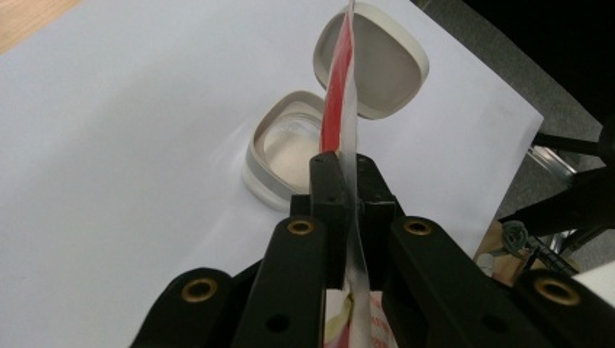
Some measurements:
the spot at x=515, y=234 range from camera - 0.446 metres.
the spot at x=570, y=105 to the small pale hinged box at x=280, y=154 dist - 1.610 metres.
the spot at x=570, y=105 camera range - 1.379 metres.
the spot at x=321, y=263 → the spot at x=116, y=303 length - 0.279 metres.
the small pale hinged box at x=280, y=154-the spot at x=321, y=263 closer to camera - The spot at x=321, y=263.
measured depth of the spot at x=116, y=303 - 0.268 metres.
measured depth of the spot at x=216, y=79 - 0.335 metres.
